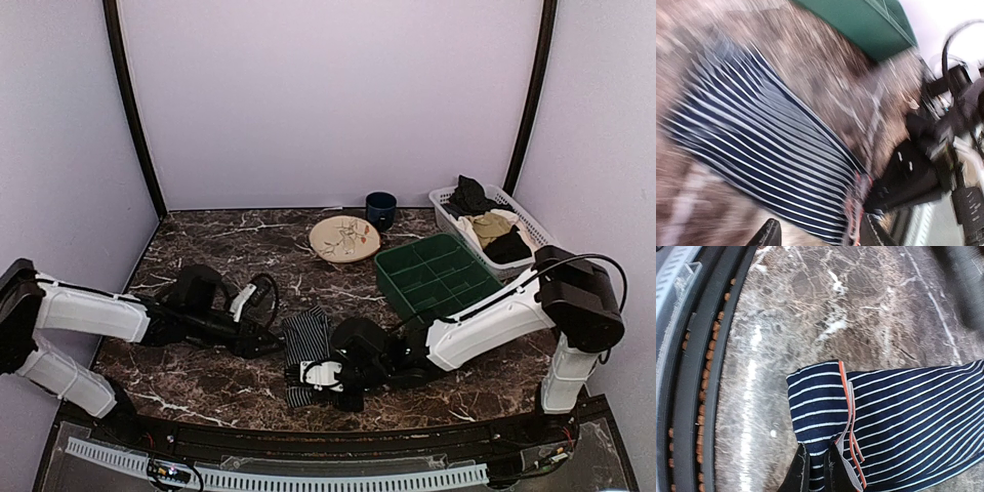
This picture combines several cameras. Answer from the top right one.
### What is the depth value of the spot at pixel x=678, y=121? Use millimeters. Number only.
120

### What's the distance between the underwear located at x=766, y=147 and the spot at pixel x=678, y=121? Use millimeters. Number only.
79

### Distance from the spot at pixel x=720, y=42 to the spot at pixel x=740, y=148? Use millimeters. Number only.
111

